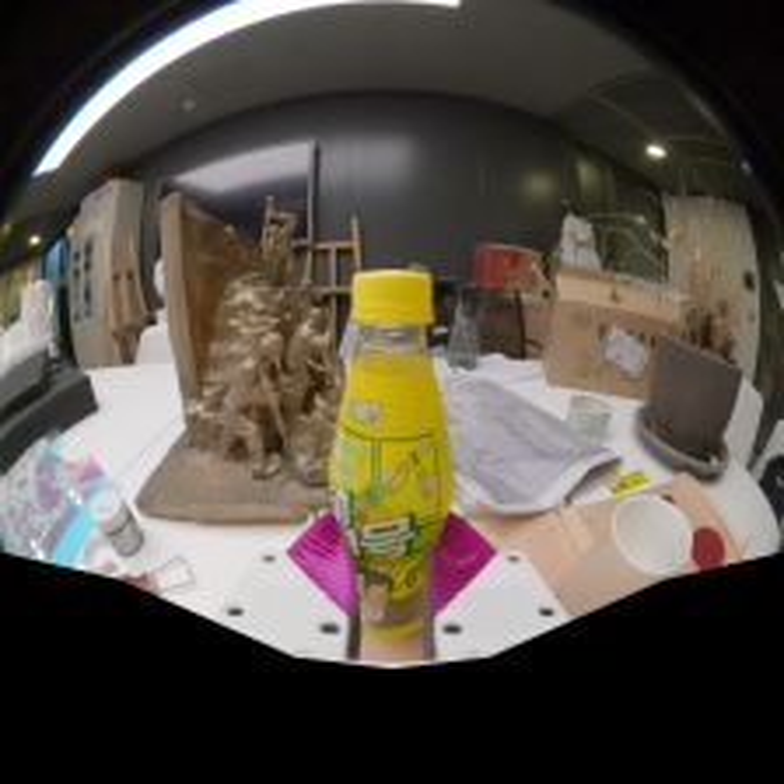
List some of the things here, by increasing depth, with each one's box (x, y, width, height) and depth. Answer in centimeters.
1. bronze figure sculpture: [136, 196, 207, 326], 31.3 cm
2. cardboard box: [542, 266, 137, 133], 59.6 cm
3. glass flask: [448, 287, 32, 84], 76.3 cm
4. cardboard box: [522, 294, 28, 63], 174.5 cm
5. cardboard box: [472, 242, 70, 52], 175.5 cm
6. black television: [158, 140, 157, 105], 176.6 cm
7. wooden easel: [304, 217, 56, 133], 205.4 cm

